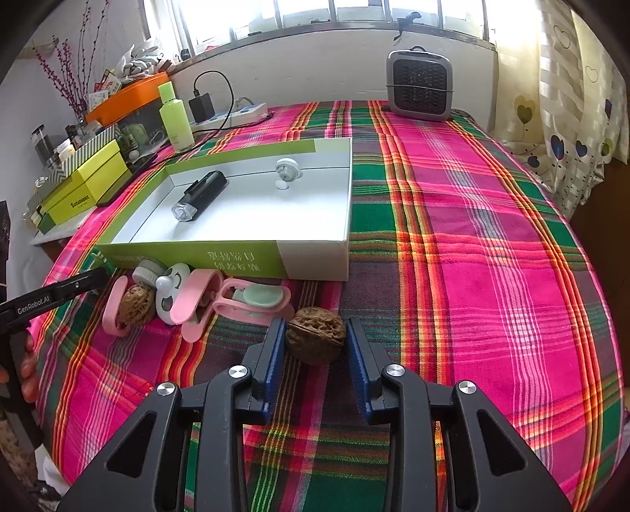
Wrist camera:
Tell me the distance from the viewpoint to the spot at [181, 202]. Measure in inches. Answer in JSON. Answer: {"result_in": 8.2}
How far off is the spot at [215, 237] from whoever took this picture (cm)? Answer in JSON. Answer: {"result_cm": 19.7}
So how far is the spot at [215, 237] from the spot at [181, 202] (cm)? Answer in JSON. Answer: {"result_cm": 5.8}
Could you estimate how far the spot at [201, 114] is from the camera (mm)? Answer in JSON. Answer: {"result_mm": 447}
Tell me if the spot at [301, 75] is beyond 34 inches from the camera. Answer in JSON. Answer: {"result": false}
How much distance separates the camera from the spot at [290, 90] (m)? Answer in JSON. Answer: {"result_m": 0.534}
